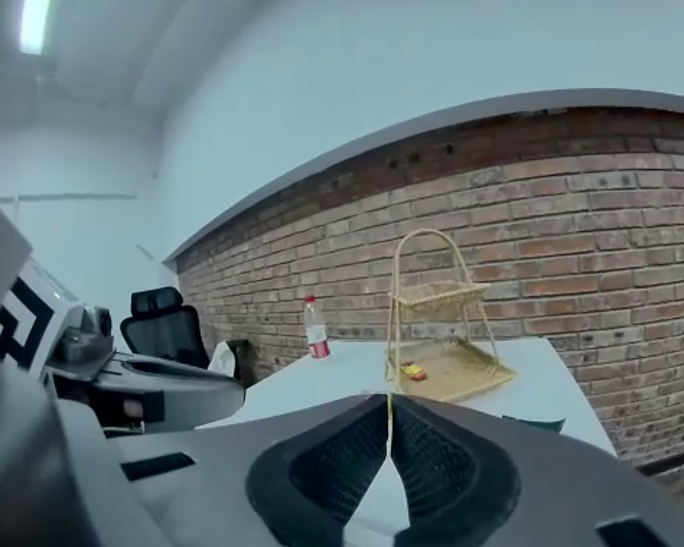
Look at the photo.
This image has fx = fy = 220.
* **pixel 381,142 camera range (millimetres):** 644
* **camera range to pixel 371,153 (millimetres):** 741
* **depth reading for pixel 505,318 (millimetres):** 526
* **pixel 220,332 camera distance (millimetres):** 1584
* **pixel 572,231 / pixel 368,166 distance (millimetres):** 688
